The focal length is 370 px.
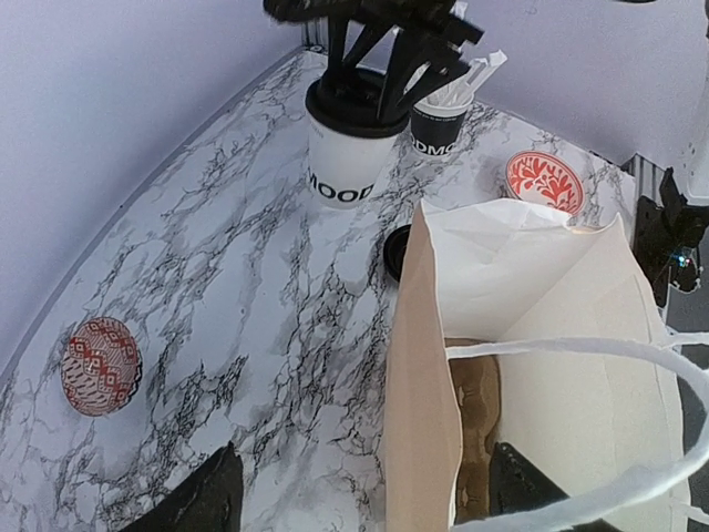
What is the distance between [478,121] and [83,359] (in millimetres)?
681

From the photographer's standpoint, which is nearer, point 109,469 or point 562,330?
point 562,330

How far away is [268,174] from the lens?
0.526 m

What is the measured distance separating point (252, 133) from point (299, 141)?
8.8 centimetres

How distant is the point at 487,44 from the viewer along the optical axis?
55.6 cm

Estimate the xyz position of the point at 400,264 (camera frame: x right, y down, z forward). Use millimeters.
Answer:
(45, -11, 436)

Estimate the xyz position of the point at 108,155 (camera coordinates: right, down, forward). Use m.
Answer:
(-0.385, -0.179, 0.460)

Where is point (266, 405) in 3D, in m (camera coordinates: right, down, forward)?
(-0.103, 0.141, 0.379)

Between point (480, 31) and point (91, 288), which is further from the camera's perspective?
point (91, 288)

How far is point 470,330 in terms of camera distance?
1.019 feet

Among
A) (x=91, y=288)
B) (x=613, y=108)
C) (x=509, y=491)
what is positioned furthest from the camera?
(x=613, y=108)

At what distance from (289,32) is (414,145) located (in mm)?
422

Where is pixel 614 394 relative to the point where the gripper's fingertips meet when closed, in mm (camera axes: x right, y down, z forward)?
(142, 15, 78)

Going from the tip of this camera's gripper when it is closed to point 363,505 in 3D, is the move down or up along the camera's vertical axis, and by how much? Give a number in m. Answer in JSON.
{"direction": "down", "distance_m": 0.181}

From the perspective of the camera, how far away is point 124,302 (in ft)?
1.431

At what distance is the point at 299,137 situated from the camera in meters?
0.558

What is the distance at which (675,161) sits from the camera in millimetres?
514

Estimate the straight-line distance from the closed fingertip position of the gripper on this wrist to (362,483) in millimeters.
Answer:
294

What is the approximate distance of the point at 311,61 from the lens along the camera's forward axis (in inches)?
26.31

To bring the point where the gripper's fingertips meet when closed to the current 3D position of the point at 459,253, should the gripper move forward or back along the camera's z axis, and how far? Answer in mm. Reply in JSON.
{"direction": "forward", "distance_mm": 105}

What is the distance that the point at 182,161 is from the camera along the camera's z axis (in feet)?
1.802

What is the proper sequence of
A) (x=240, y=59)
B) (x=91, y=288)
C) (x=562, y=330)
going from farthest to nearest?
(x=240, y=59) > (x=91, y=288) > (x=562, y=330)

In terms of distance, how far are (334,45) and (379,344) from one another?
0.985 feet

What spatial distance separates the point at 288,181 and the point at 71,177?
33.0 centimetres

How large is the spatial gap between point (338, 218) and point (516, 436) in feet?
1.097

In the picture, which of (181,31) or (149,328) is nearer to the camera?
(149,328)

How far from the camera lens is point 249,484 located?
33.8cm
